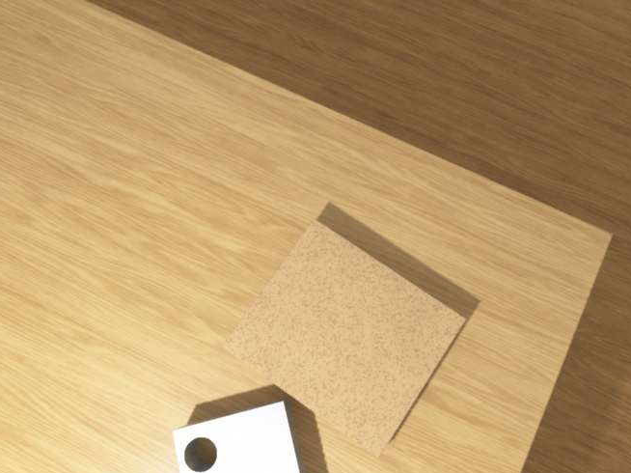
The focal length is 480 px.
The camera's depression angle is 76 degrees.
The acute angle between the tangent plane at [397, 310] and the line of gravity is 90 degrees.
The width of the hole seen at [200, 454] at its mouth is 3 cm.
